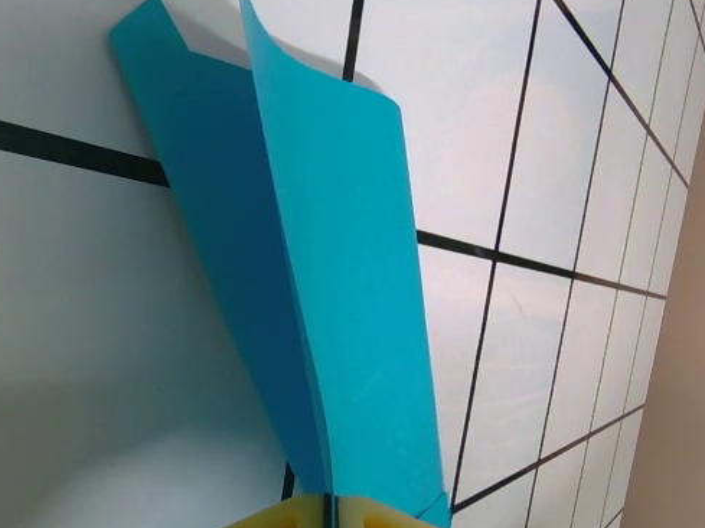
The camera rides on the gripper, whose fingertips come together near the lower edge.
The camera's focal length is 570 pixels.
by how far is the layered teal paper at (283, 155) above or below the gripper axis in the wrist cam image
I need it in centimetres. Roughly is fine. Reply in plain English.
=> Should be 5 centimeters up.
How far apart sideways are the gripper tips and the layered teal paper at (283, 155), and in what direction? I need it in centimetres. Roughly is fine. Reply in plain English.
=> Around 1 centimeter left.
